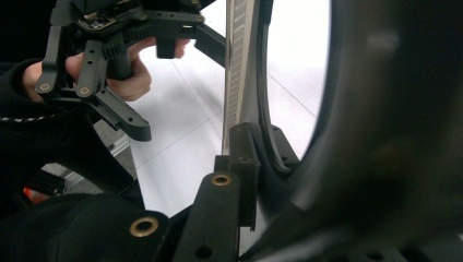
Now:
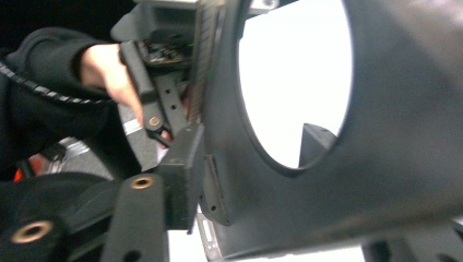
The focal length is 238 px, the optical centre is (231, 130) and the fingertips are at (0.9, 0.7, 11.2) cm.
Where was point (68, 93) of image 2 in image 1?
[20, 115]
